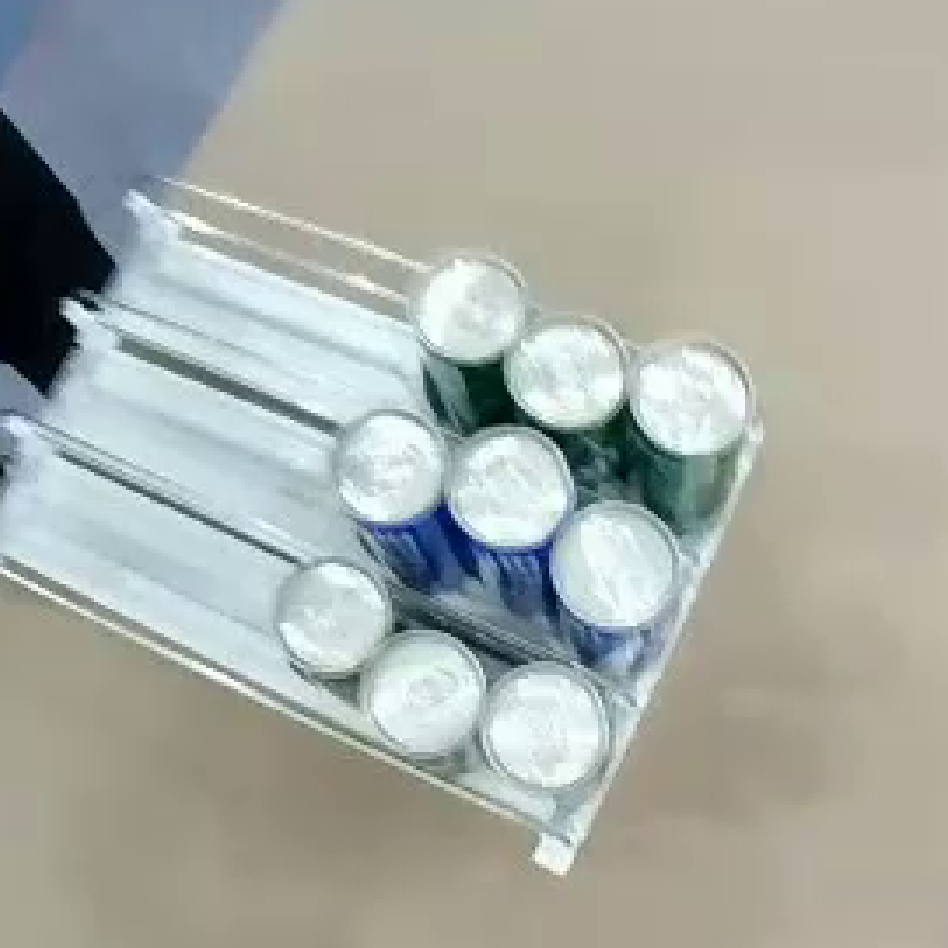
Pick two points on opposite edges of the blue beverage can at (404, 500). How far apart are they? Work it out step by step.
Physical span: about 4.1 cm
Edge pixels: (343, 506), (441, 497)
Span in pixels = sqrt((441 - 343)^2 + (506 - 497)^2) = 98 px
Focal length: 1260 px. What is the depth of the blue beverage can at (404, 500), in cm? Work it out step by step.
Depth = focal length * physical span / span in pixels = 1260 * 4.1 / 98 = 52.7 cm
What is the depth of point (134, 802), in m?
0.67
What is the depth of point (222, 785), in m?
0.66
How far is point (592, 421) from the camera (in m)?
0.51
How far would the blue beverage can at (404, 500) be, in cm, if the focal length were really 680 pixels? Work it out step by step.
Depth = focal length * physical span / span in pixels = 680 * 4.1 / 98 = 28.4 cm
